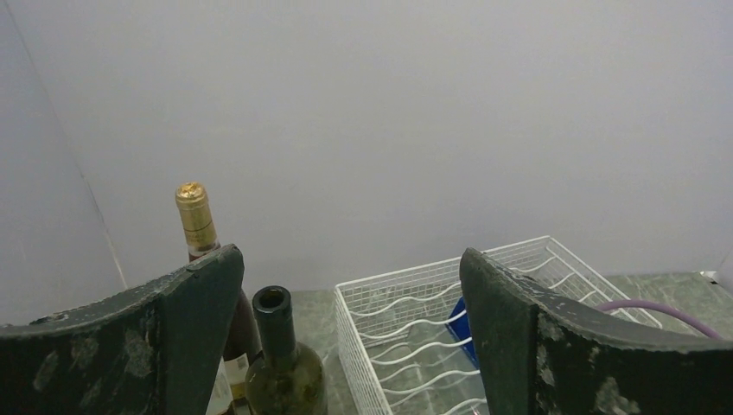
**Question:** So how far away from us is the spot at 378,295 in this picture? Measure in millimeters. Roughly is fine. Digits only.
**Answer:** 541

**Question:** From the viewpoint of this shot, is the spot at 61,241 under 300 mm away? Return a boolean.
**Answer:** false

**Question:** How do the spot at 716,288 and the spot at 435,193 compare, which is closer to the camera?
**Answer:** spot at 435,193

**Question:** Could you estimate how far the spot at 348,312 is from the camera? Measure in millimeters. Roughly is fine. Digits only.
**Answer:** 463

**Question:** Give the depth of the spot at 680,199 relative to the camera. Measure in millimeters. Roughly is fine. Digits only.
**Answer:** 675

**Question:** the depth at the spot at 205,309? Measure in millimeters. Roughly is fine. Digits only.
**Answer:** 113

